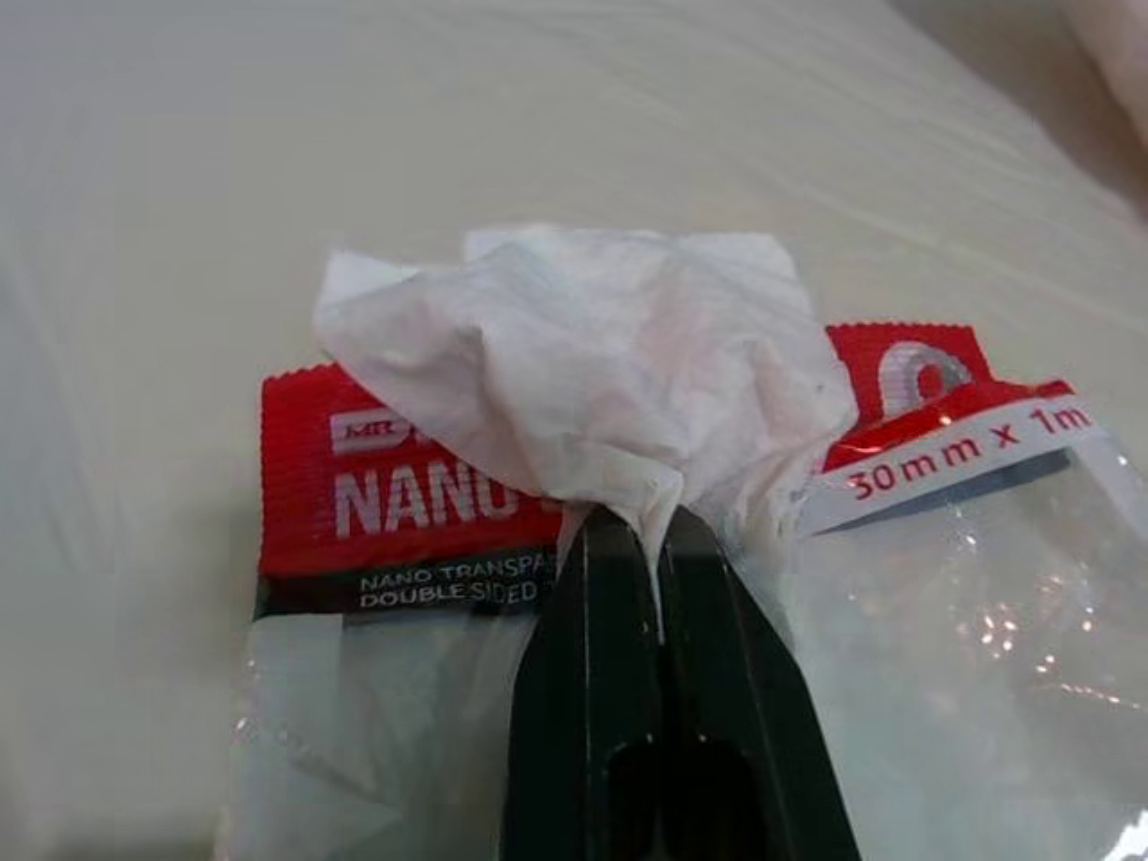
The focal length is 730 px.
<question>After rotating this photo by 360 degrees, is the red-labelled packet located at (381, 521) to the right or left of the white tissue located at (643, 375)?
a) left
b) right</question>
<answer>a) left</answer>
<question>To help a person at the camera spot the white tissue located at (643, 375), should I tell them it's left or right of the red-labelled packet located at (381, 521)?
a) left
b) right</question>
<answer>b) right</answer>
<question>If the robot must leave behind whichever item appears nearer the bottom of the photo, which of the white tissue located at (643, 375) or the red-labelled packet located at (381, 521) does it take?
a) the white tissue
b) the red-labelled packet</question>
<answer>a) the white tissue</answer>
